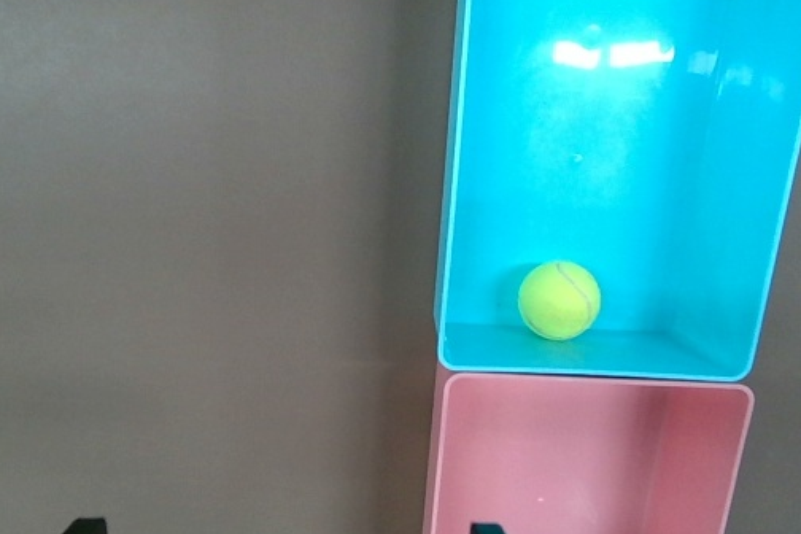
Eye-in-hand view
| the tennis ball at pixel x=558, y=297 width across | 0.064m |
